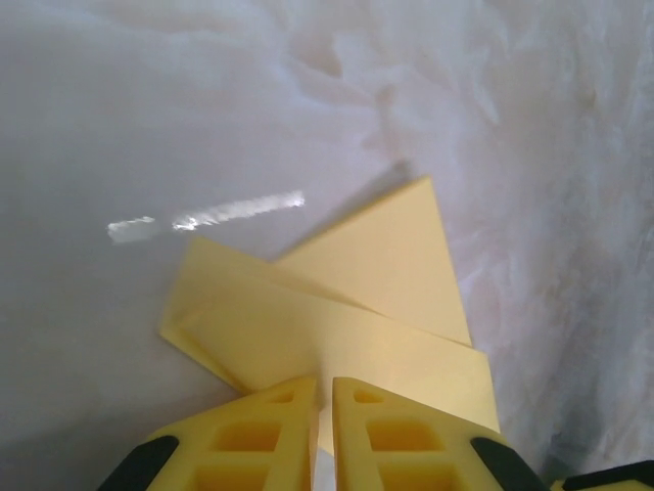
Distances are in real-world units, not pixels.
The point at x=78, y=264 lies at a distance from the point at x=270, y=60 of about 5.4 centimeters.
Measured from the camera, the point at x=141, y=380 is 7.3 centimeters away.
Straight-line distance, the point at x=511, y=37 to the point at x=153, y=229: 13.5 centimeters.
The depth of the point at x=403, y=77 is 10.7 centimeters.
